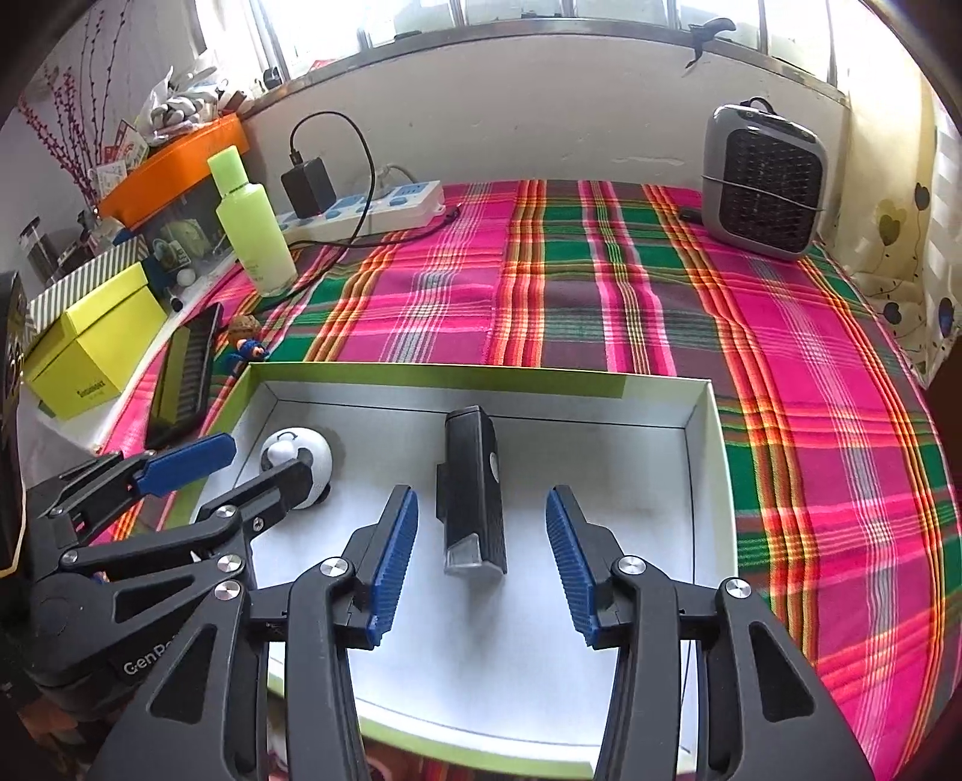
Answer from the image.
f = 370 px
<question>Give your best guess for how wide the black flashlight is.
A: 2.4 cm
B: 4.3 cm
C: 1.4 cm</question>
<answer>A</answer>
<question>What's the z-distance of the black flashlight from the camera?
A: 12.9 cm
B: 3.6 cm
C: 6.8 cm</question>
<answer>A</answer>
